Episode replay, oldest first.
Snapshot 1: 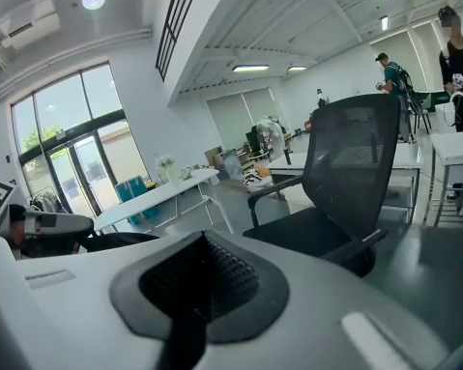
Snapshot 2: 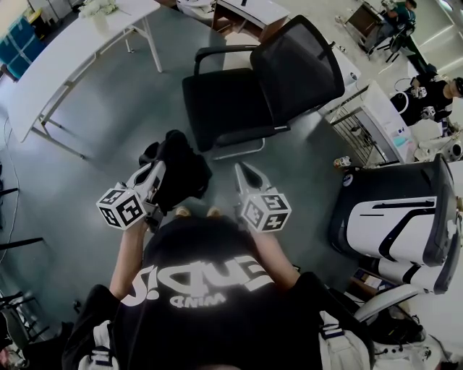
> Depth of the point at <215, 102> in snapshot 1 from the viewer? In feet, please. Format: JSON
{"value_ft": 14.3}
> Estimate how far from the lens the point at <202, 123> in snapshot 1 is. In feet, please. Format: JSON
{"value_ft": 13.7}
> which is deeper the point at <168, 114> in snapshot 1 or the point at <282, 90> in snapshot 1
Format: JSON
{"value": "point at <282, 90> in snapshot 1"}
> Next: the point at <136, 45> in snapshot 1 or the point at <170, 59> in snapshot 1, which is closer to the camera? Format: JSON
{"value": "point at <170, 59> in snapshot 1"}
